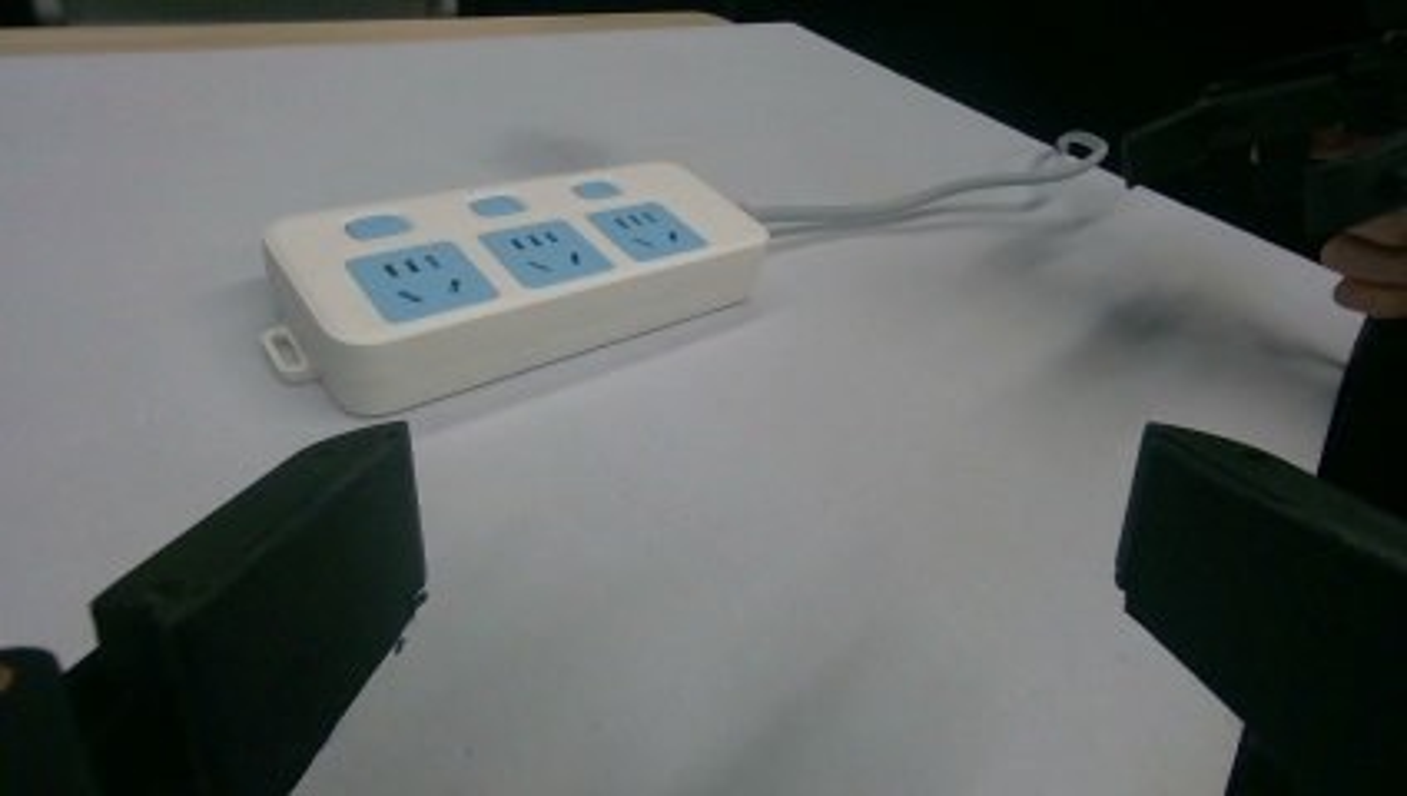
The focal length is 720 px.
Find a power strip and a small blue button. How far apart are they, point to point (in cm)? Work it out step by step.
Power strip: pixel (446, 290), depth ≈ 21.2 cm
Small blue button: pixel (370, 227), depth ≈ 22.8 cm
Difference across the image ≈ 3.8 cm
Depth difference = 22.8 - 21.2 = 1.6 cm
Distance = sqrt(difference across the image^2 + depth difference^2) = sqrt(3.8^2 + 1.6^2) = 4.1 cm
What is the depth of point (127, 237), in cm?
24.3
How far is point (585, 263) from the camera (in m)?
0.238
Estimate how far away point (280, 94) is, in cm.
34.3
